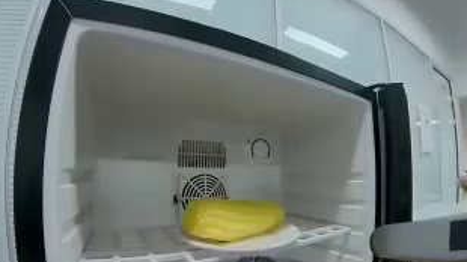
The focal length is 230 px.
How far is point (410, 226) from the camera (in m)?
0.131
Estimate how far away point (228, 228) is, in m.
0.232
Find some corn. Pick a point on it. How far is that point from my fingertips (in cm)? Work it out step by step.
Where the fingertips would meet: pixel (269, 253), depth ≈ 11.0 cm
Corn: pixel (219, 220), depth ≈ 22.8 cm
Ahead = object depth - fingertip depth = 22.8 - 11.0 = 11.8 cm
Right of the fingertips ≈ -4.4 cm
Down from the fingertips ≈ 2.1 cm
Distance = √(ahead² + right² + down²) = √(11.8² + (-4.4)² + 2.1²) = 12.8 cm
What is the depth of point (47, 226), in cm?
10.8
